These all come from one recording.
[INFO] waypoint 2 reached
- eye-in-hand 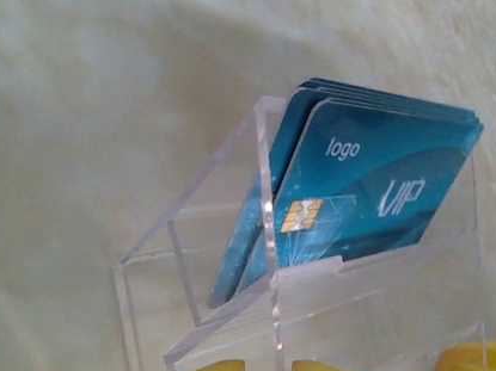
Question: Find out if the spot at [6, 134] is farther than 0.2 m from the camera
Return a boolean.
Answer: false

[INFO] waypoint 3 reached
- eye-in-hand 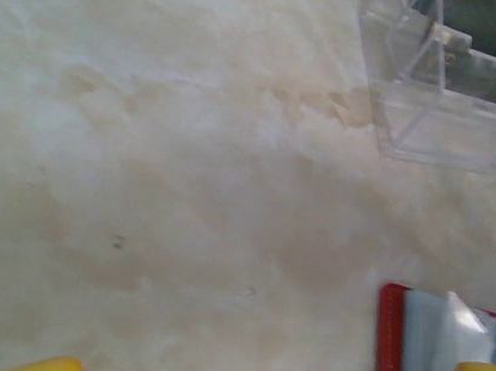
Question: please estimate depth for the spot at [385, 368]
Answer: Maybe 0.213 m.

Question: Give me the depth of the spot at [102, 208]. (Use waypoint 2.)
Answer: Somewhere near 0.131 m.

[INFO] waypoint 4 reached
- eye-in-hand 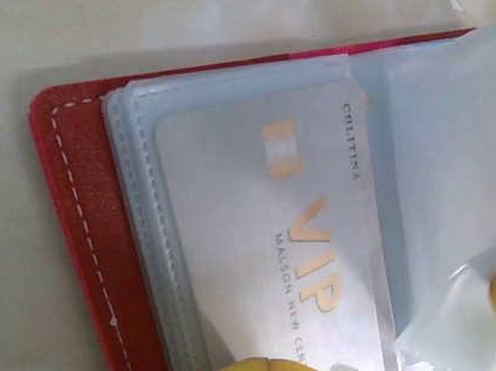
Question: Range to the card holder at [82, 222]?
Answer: It's about 0.080 m away.

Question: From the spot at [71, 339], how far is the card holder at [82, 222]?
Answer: approx 0.021 m

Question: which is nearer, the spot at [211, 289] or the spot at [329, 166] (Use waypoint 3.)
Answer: The spot at [211, 289].

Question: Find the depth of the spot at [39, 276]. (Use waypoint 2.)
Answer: 0.116 m.

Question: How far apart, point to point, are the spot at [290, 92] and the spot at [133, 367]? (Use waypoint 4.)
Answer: About 0.061 m.

